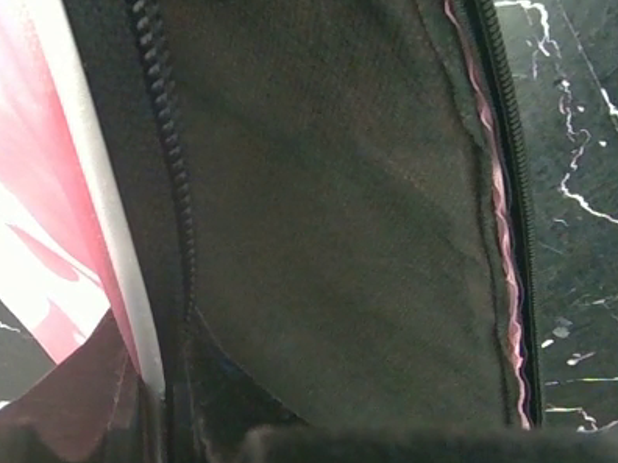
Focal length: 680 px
Taking the spot at pixel column 305, row 264 as the reference, how far behind it is the spot at pixel column 576, row 360 in depth? Tell me briefly.
Answer: Something like 6.3 centimetres.
Given the spot at pixel column 247, row 256 and the spot at pixel column 525, row 345, return the one farther from the camera. Answer in a sentence.
Answer: I'd go with the spot at pixel column 525, row 345.
Depth of the spot at pixel column 545, row 55 from the viewer? Answer in a sentence.
Answer: That's 24.3 centimetres.
